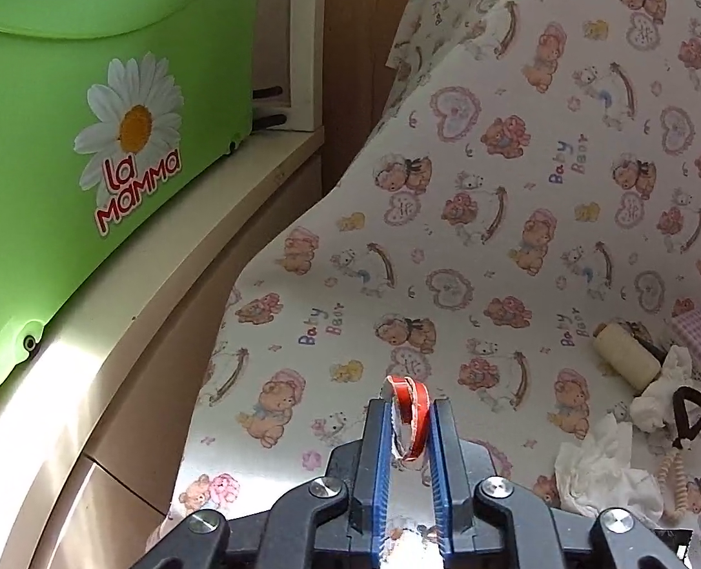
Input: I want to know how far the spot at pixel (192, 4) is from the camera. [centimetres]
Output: 23.3 cm
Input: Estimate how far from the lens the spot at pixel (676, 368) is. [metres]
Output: 0.182 m
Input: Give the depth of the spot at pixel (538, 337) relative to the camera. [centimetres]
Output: 23.6 cm
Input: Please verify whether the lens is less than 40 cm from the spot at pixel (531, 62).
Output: yes
